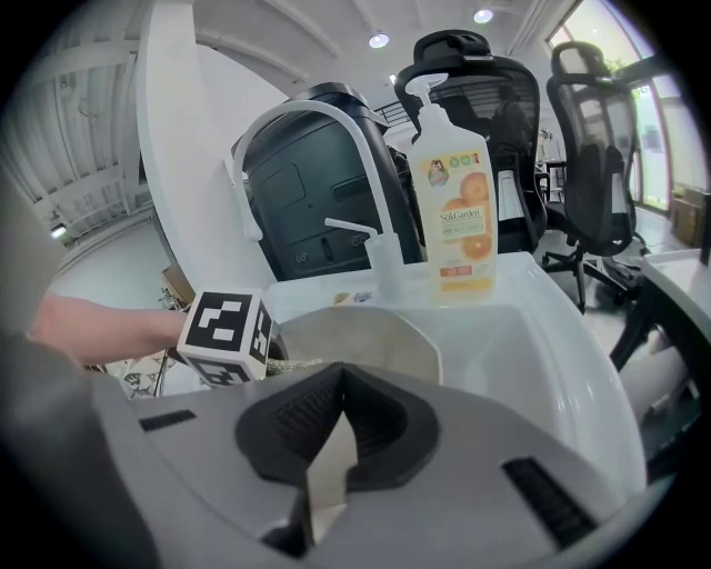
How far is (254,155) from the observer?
0.465 meters

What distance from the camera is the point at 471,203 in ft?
0.520

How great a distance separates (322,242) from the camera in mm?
559

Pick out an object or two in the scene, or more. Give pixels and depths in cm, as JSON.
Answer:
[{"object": "soap bottle", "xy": [451, 211], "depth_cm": 17.3}]

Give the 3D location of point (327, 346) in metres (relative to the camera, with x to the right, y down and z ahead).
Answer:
(-0.042, 0.126, 0.324)

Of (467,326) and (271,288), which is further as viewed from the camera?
(271,288)

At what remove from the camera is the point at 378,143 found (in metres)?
0.424

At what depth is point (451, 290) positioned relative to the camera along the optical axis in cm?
22.1

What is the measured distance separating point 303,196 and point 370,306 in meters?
0.419

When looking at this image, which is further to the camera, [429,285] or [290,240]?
[290,240]

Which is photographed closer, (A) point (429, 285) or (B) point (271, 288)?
(A) point (429, 285)

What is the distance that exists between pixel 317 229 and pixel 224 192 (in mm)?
347

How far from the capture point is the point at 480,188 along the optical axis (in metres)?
0.146

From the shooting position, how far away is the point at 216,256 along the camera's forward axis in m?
0.434

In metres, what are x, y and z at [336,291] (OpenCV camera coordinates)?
(-0.028, 0.020, 0.394)

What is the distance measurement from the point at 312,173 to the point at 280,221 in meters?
0.211

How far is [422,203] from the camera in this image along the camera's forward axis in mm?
184

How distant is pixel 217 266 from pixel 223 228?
12.6 centimetres
